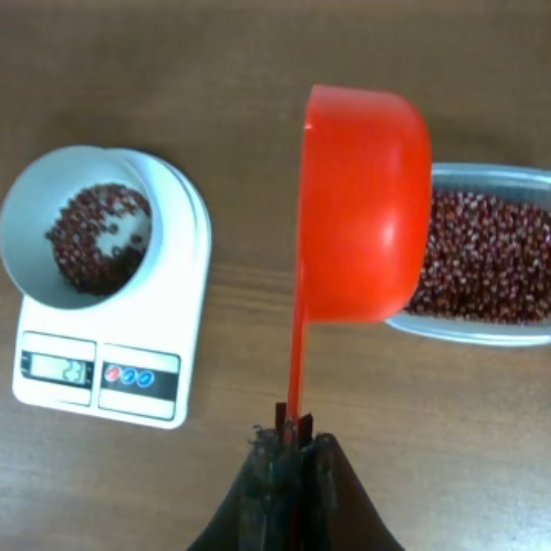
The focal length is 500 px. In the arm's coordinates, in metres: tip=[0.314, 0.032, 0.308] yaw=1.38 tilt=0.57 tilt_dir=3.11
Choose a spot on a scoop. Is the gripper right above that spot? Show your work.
Scoop: at (365, 181)
Spot straight below the gripper: (346, 370)
Gap right in the image: about 0.012 m
Gap up in the image: about 0.053 m
Image right, in the arm's axes = (cos(yaw), sin(yaw)) = (cos(1.38), sin(1.38)) = (0.190, 0.982)
Image up, in the arm's axes = (-sin(yaw), cos(yaw)) = (-0.982, 0.190)
Move = gap right * image right + gap up * image up = 0.012 * (0.190, 0.982) + 0.053 * (-0.982, 0.190) = (-0.050, 0.022) m
Target = tip + move = (0.314, 0.032) + (-0.050, 0.022) = (0.264, 0.054) m
Length of the move = sqrt((-0.050)^2 + 0.022^2) = 0.055 m
Lined up (within 0.02 m)? 0.055 >= 0.02, so no
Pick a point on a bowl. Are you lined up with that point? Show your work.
Bowl: at (542, 189)
Spot straight below the gripper: (346, 370)
Gap right in the image: about 0.137 m
Gap up in the image: about 0.127 m
Image right, in the arm's axes = (cos(yaw), sin(yaw)) = (cos(1.38), sin(1.38)) = (0.190, 0.982)
Image up, in the arm's axes = (-sin(yaw), cos(yaw)) = (-0.982, 0.190)
Move = gap right * image right + gap up * image up = 0.137 * (0.190, 0.982) + 0.127 * (-0.982, 0.190) = (-0.099, 0.159) m
Target = tip + move = (0.314, 0.032) + (-0.099, 0.159) = (0.215, 0.191) m
Length of the move = sqrt((-0.099)^2 + 0.159^2) = 0.187 m
Lined up (within 0.02 m)? 0.187 >= 0.02, so no
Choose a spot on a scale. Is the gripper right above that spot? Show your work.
Scale: at (103, 357)
Spot straight below the gripper: (346, 370)
Gap right in the image: about -0.200 m
Gap up in the image: about 0.009 m
Image right, in the arm's axes = (cos(yaw), sin(yaw)) = (cos(1.38), sin(1.38)) = (0.190, 0.982)
Image up, in the arm's axes = (-sin(yaw), cos(yaw)) = (-0.982, 0.190)
Move = gap right * image right + gap up * image up = -0.200 * (0.190, 0.982) + 0.009 * (-0.982, 0.190) = (-0.047, -0.195) m
Target = tip + move = (0.314, 0.032) + (-0.047, -0.195) = (0.267, -0.163) m
Length of the move = sqrt((-0.047)^2 + (-0.195)^2) = 0.201 m
Lined up (within 0.02 m)? 0.201 >= 0.02, so no
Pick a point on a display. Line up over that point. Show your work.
Display: at (55, 368)
Spot straight below the gripper: (346, 370)
Gap right in the image: about -0.244 m
Gap up in the image: about 0.000 m
Image right, in the arm's axes = (cos(yaw), sin(yaw)) = (cos(1.38), sin(1.38)) = (0.190, 0.982)
Image up, in the arm's axes = (-sin(yaw), cos(yaw)) = (-0.982, 0.190)
Move = gap right * image right + gap up * image up = -0.244 * (0.190, 0.982) + 0.000 * (-0.982, 0.190) = (-0.046, -0.240) m
Target = tip + move = (0.314, 0.032) + (-0.046, -0.240) = (0.268, -0.208) m
Length of the move = sqrt((-0.046)^2 + (-0.240)^2) = 0.244 m
Already lined up (within 0.02 m)? 0.244 >= 0.02, so no
